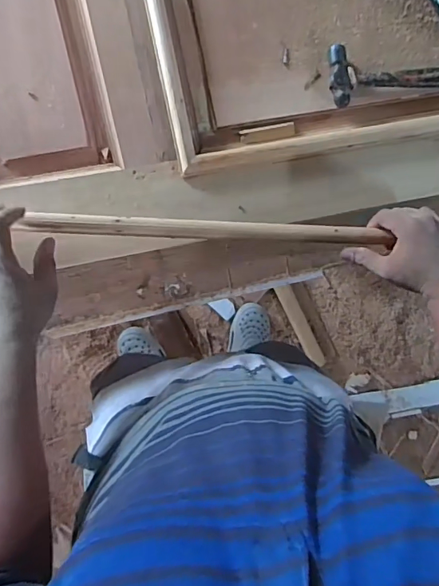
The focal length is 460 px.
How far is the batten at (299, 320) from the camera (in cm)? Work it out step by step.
Edge pixels: (282, 285), (320, 366)
True span ≈ 29.7 cm
Span in pixels = √((320 - 282)² + (366 - 285)²) = 89 px
Distance from the camera = focal length × true span / span in pixels = 460 × 29.7 / 89 = 153.5 cm
